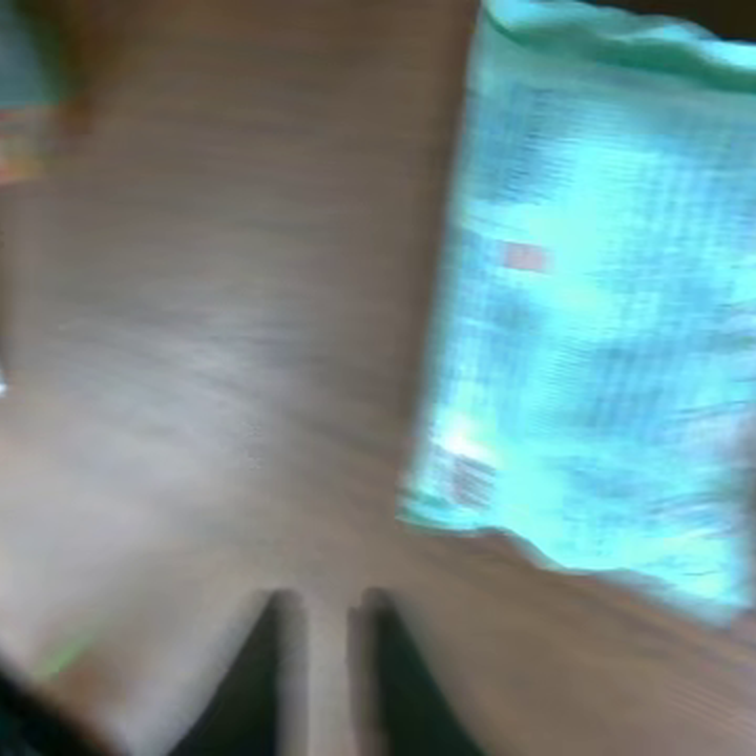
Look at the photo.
[INFO] gripper aim correction toward the teal plastic packet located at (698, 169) (m; use signs: + is right and up): +0.065, +0.055
